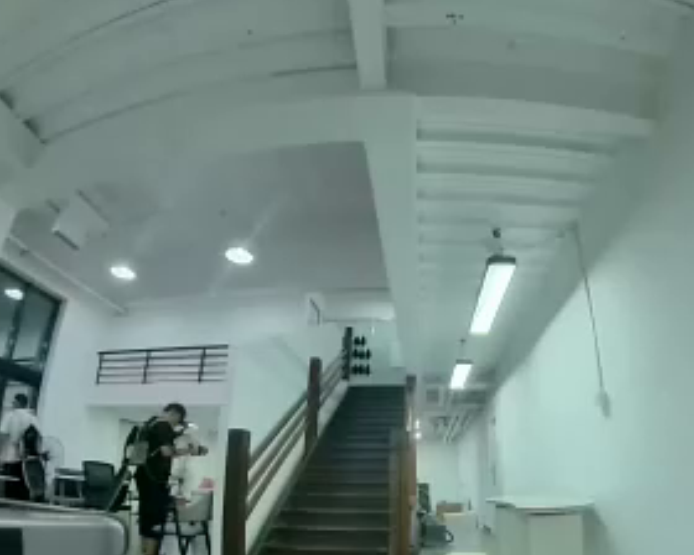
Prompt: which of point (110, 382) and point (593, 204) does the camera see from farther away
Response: Point (110, 382)

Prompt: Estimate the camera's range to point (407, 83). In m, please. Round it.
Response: 1.7 m

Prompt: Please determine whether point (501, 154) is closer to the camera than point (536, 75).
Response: No

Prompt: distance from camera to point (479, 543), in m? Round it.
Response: 3.4 m

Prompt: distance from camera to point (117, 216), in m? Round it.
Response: 3.3 m

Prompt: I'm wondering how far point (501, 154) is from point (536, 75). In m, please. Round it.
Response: 0.5 m

